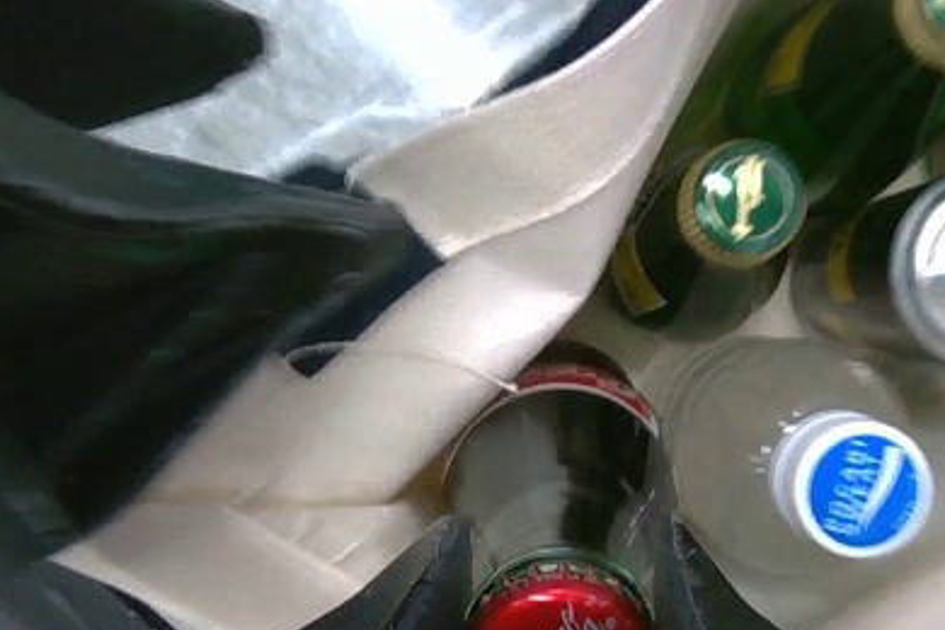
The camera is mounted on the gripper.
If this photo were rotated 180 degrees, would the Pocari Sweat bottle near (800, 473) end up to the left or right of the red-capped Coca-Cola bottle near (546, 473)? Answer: Left
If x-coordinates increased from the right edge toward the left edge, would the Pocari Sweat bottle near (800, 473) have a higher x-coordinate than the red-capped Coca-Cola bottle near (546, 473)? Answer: No
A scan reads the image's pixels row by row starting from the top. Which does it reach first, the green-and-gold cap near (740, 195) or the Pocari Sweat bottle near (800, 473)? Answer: The green-and-gold cap
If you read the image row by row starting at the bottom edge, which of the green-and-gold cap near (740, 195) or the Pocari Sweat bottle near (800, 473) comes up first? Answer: The Pocari Sweat bottle
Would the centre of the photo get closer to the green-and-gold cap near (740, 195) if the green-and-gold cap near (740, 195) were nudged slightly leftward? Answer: Yes
